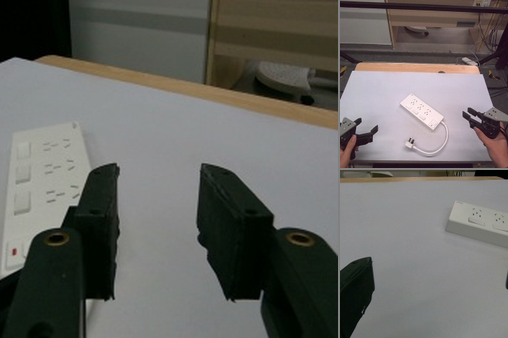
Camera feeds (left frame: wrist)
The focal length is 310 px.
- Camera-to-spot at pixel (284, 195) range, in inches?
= 12.7
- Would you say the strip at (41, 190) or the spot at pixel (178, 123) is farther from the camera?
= spot at pixel (178, 123)
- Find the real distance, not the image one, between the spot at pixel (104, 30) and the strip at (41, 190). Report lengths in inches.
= 67.0
